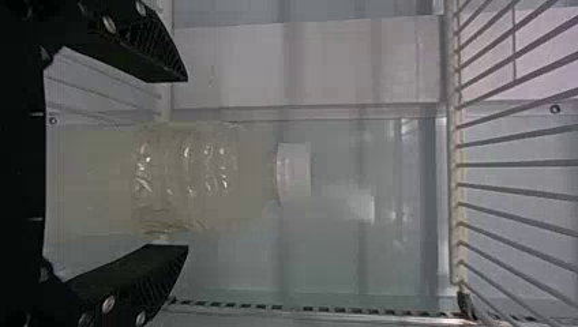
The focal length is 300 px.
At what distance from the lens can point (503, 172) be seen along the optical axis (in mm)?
286

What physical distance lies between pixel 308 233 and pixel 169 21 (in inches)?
10.26

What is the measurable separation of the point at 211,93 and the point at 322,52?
11.7 cm

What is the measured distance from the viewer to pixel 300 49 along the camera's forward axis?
0.290 meters

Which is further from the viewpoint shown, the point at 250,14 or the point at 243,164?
the point at 250,14

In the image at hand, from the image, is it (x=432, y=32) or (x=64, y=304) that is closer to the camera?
(x=64, y=304)

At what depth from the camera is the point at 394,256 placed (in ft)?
0.976

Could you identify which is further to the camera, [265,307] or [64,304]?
[265,307]

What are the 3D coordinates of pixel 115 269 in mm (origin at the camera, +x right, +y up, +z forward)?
(-80, -48, 131)

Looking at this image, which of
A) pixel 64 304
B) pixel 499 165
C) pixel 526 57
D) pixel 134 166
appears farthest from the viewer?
pixel 526 57

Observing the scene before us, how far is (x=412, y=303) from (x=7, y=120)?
30.2cm

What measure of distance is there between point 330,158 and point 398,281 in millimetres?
141

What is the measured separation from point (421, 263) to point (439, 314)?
0.179ft

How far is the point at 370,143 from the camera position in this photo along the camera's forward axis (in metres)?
0.300

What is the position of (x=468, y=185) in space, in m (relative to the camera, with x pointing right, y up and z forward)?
(0.143, -0.020, 0.242)

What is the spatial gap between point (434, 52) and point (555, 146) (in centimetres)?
15.0

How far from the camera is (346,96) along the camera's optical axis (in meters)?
0.286

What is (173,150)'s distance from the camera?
0.142m

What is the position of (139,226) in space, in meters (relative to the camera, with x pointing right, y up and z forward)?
(-0.074, -0.031, 0.141)

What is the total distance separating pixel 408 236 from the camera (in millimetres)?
297

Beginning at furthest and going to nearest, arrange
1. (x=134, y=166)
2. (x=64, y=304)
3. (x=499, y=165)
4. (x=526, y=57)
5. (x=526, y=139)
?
(x=526, y=139) → (x=526, y=57) → (x=499, y=165) → (x=134, y=166) → (x=64, y=304)

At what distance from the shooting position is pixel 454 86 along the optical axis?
263mm

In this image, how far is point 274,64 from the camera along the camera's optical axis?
11.54 inches
